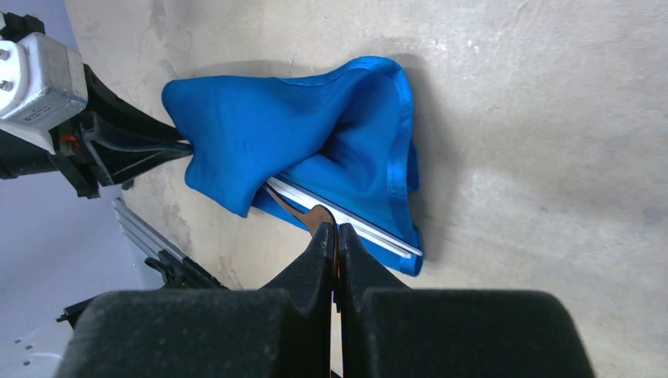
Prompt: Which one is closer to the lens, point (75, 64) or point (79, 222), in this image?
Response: Point (75, 64)

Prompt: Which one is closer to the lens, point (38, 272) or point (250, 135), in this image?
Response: Point (250, 135)

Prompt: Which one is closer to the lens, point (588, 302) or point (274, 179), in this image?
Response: Point (588, 302)

